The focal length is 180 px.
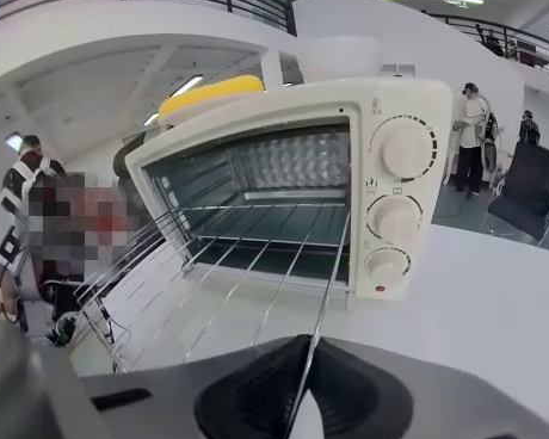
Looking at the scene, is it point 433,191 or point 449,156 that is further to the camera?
point 449,156

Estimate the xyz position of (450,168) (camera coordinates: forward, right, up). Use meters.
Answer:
(2.114, 2.852, 0.980)

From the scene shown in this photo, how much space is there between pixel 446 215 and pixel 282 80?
3.26m

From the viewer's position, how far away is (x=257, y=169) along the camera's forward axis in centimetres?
47.1

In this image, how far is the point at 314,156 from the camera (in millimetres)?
394

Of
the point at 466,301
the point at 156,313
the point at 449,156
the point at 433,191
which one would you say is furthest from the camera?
the point at 449,156

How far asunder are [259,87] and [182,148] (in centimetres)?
14.9

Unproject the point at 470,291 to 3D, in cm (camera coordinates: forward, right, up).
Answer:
(18.0, 33.5, -11.5)

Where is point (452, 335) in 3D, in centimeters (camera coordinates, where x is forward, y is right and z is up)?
(14.1, 24.6, -15.8)

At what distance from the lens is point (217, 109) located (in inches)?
6.52

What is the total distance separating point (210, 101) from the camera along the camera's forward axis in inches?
7.84

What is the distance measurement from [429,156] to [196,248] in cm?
40.4

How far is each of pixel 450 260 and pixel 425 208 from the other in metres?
0.26

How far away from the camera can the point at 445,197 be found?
1858 mm

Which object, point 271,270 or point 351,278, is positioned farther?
point 271,270

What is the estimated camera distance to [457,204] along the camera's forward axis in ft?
5.43

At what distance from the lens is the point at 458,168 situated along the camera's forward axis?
73.91 inches

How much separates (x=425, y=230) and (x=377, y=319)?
0.15 meters

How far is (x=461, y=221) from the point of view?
1.37 m

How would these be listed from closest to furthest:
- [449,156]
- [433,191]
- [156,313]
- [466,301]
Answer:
[433,191] → [466,301] → [156,313] → [449,156]

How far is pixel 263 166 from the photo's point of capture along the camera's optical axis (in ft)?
1.50

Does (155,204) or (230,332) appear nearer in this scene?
(230,332)

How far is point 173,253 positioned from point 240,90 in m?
0.44
